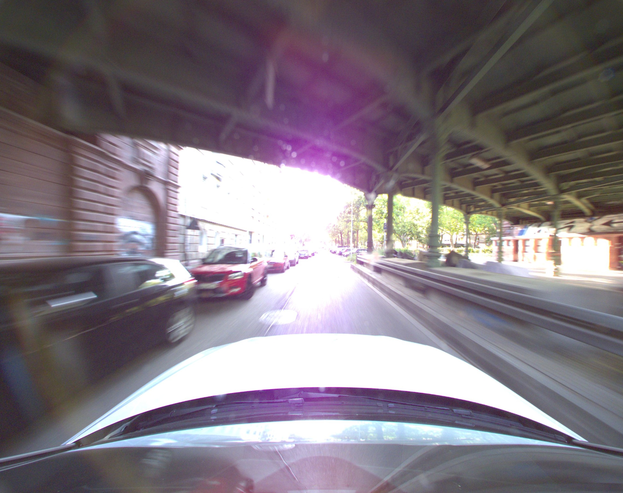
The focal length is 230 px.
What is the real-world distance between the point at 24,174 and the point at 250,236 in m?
22.7

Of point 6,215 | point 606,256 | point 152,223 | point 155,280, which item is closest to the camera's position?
point 155,280

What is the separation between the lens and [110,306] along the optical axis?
2629 mm

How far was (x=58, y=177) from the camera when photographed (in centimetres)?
647

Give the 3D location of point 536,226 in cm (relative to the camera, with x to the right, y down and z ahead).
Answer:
(2503, -208, 2646)

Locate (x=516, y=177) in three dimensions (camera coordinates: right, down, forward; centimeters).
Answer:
(1158, -388, 1346)

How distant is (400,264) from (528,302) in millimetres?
4633

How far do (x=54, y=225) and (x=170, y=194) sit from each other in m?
5.01

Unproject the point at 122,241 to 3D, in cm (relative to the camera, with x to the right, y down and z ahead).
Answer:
(-756, -14, 913)

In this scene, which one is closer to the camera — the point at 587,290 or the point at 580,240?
the point at 587,290

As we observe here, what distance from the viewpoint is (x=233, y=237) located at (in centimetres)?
2051

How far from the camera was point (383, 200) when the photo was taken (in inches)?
1093

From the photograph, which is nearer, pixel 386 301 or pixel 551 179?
pixel 386 301

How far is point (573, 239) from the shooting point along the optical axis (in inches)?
777

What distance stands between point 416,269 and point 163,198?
36.7 ft

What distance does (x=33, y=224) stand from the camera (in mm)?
5927

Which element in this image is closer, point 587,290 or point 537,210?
point 587,290

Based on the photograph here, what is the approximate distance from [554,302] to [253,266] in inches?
271

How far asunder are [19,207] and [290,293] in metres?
7.12

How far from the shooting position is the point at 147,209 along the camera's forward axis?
10327 mm

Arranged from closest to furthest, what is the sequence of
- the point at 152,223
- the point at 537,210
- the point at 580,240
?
the point at 152,223, the point at 580,240, the point at 537,210

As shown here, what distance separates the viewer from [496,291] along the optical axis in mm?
3118

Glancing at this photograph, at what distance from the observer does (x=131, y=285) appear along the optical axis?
3661 mm
